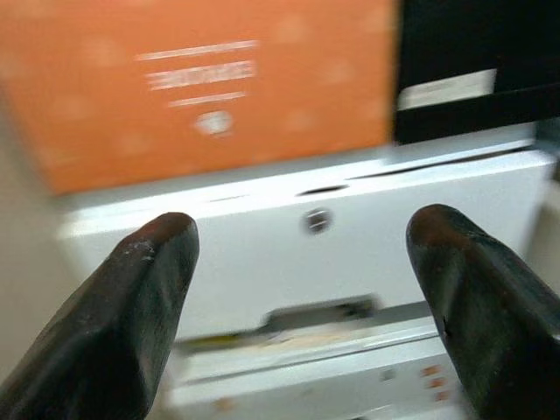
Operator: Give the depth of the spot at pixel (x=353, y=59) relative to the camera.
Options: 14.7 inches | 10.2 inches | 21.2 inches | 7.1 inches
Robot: 10.2 inches
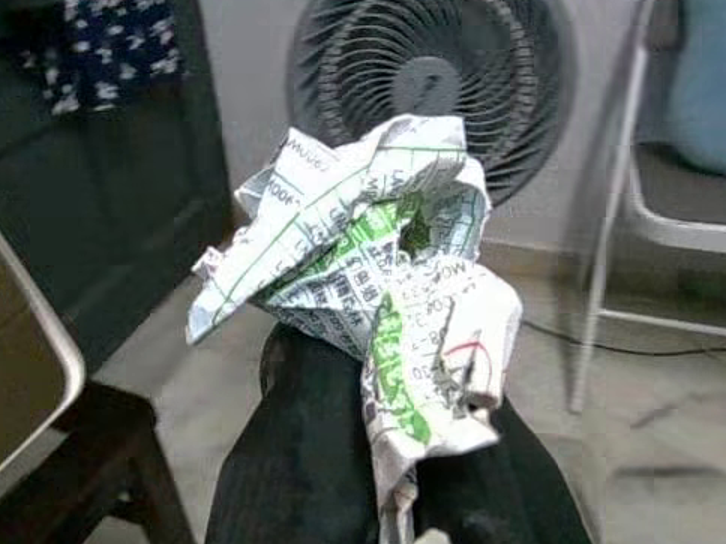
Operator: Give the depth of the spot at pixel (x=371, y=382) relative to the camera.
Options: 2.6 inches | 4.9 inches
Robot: 2.6 inches
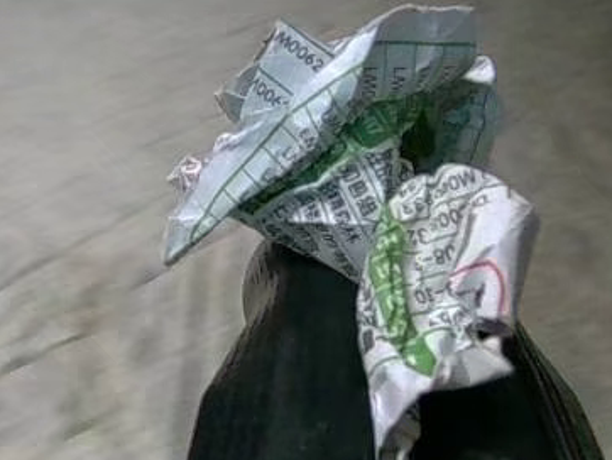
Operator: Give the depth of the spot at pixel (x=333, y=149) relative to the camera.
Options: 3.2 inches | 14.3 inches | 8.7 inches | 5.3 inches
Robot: 3.2 inches
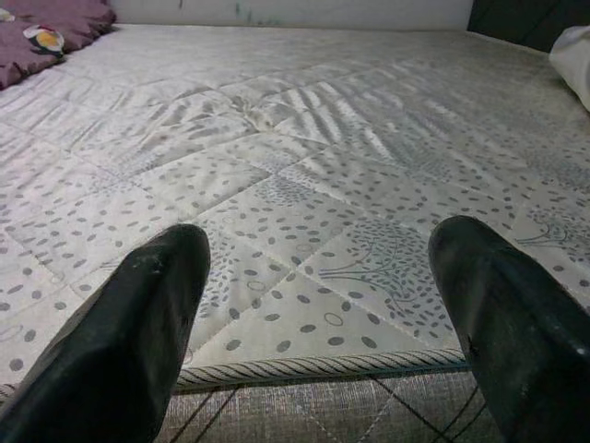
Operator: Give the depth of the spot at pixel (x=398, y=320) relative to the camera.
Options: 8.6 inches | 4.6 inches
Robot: 8.6 inches
